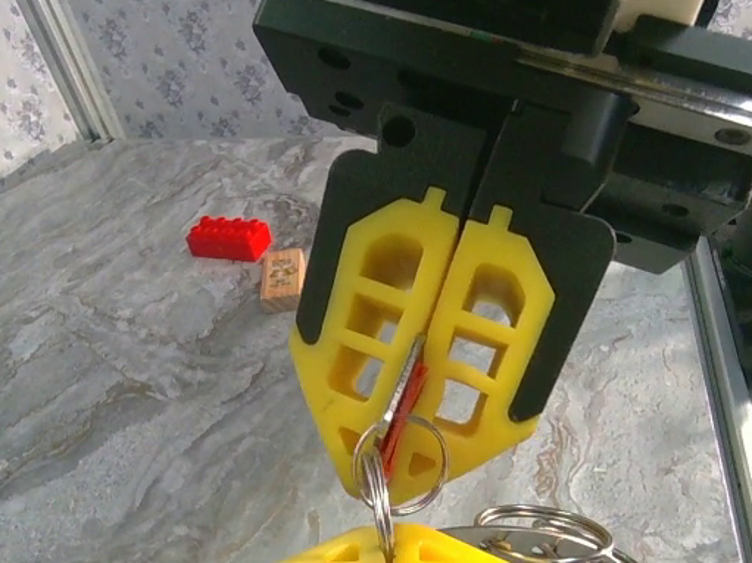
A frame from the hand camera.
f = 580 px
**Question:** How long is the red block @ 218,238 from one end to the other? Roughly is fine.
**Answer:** Probably 3 inches.

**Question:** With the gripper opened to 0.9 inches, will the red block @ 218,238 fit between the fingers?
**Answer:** Nope.

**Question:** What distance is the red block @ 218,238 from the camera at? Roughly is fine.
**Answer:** Estimated at 19 inches.

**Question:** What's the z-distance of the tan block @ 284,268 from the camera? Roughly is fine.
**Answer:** About 17 inches from the camera.

